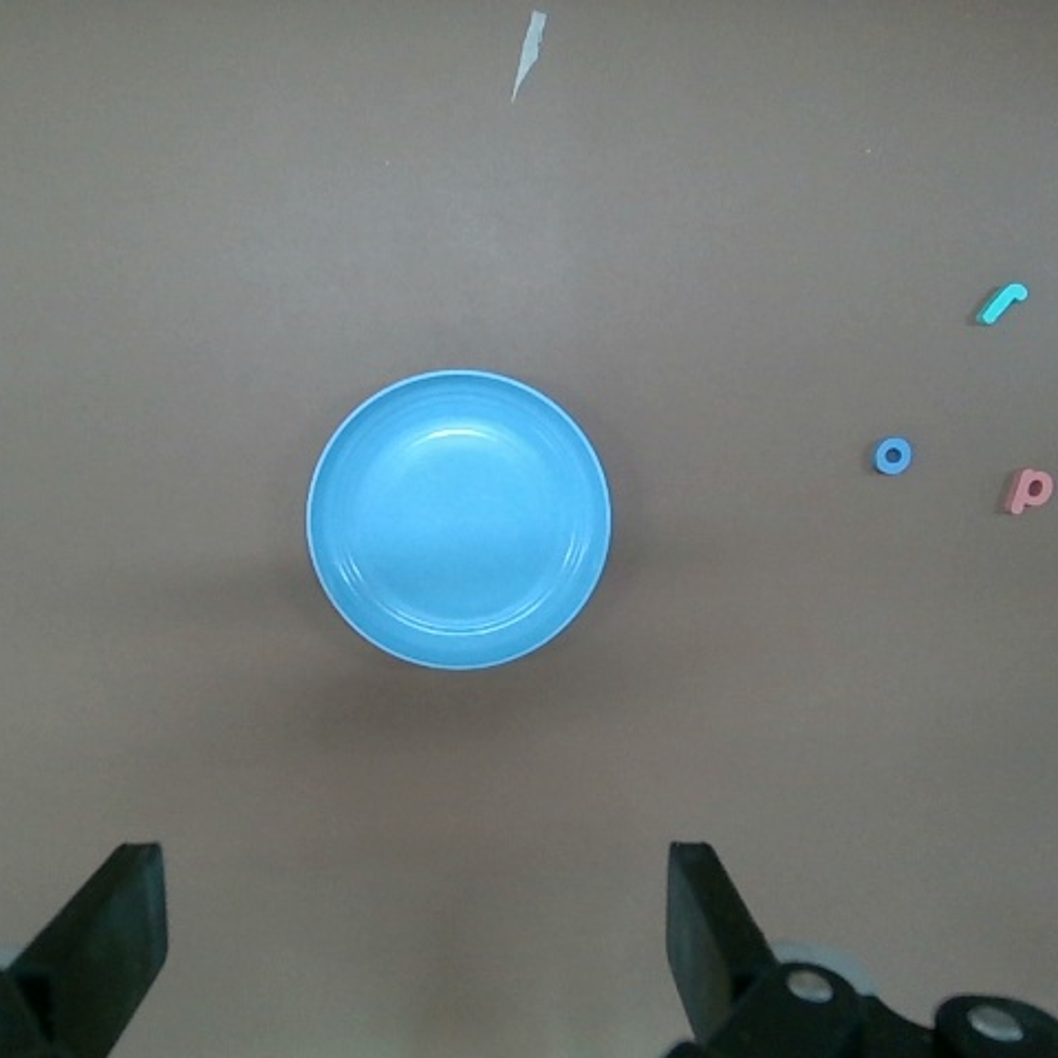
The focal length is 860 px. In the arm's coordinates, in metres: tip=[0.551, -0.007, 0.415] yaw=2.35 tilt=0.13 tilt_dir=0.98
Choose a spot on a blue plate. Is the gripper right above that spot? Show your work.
Blue plate: pixel (459, 521)
Where the gripper would land: (440, 501)
Gap right in the image ~ 0.013 m
Gap up in the image ~ -0.014 m
Image right, in the arm's axes = (cos(yaw), sin(yaw)) = (cos(2.35), sin(2.35)) = (-0.703, 0.711)
Image up, in the arm's axes = (-sin(yaw), cos(yaw)) = (-0.711, -0.703)
Move = gap right * image right + gap up * image up = 0.013 * (-0.703, 0.711) + (-0.014) * (-0.711, -0.703) = (0.001, 0.019) m
Goal = tip + move = (0.551, -0.007) + (0.001, 0.019) = (0.552, 0.012) m
Distance to move = sqrt(0.001**2 + 0.019**2) = 0.019 m
Lined up (within 0.02 m)? 0.019 < 0.02, so yes
